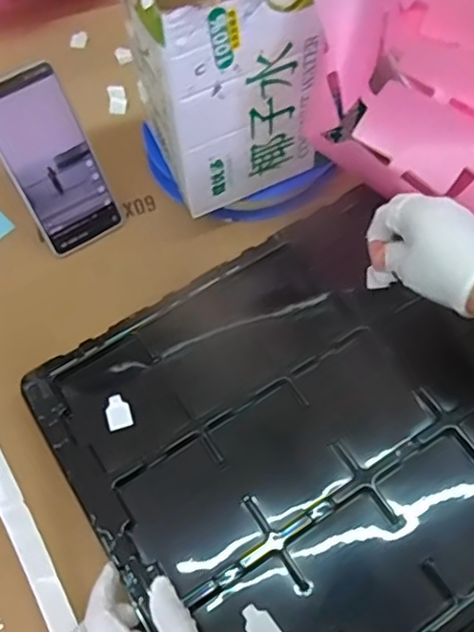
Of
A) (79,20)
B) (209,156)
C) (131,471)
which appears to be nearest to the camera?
(131,471)

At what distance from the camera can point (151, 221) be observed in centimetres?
63.9

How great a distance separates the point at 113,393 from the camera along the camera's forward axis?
51.8cm

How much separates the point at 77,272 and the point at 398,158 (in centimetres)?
31.1

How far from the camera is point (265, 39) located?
1.533 ft

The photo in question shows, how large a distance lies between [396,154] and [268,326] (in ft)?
0.562

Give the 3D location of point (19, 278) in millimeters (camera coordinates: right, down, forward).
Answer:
(-210, -36, 608)

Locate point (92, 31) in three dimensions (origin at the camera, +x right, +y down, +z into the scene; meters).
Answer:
(-0.175, -0.345, 0.775)

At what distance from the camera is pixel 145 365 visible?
1.738ft

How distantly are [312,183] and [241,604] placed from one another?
37.9cm

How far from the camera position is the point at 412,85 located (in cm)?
53.2

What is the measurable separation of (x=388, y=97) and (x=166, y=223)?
241 millimetres

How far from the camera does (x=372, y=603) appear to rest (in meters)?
0.433

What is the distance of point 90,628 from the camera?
0.411 meters

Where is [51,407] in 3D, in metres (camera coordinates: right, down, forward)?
(-0.149, 0.074, 0.504)

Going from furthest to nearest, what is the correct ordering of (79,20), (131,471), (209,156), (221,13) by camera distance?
(79,20) → (209,156) → (131,471) → (221,13)

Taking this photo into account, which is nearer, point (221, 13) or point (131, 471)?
point (221, 13)

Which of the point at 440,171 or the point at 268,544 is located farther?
the point at 440,171

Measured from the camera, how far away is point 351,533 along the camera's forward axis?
1.517 feet

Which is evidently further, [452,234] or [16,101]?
[16,101]

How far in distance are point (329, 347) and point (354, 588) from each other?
0.618 ft

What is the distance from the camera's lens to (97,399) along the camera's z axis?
51.5 centimetres

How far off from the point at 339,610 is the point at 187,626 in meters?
0.107
